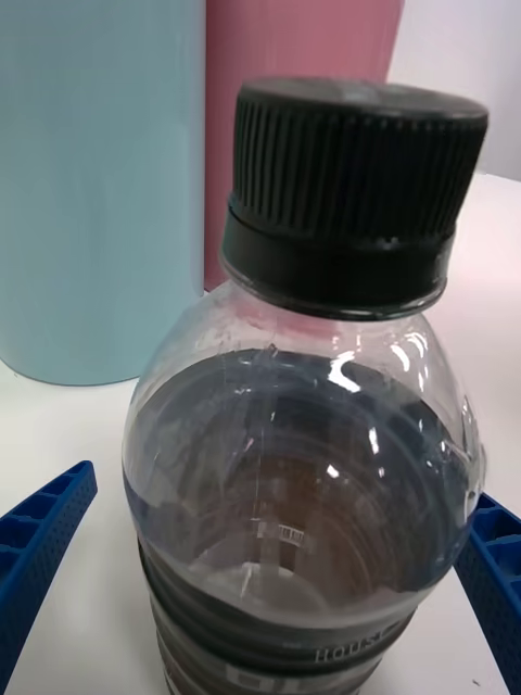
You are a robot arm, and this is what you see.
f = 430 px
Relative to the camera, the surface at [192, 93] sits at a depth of 216 millimeters.
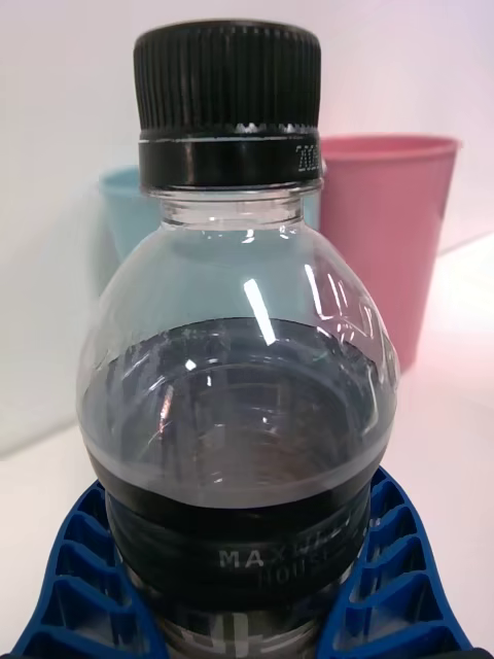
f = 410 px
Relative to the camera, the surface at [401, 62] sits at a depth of 469 millimeters.
